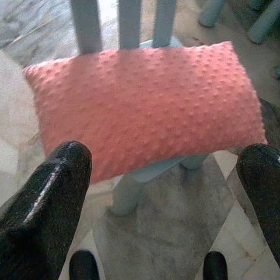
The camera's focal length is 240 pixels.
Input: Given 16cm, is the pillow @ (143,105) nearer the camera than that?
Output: Nope
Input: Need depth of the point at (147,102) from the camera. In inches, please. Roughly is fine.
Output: 15in
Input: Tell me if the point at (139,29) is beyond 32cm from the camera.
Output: Yep
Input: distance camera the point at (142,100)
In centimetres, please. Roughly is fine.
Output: 38cm
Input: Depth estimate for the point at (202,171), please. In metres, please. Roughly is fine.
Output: 0.78m
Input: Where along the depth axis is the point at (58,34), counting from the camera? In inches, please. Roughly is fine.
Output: 35in
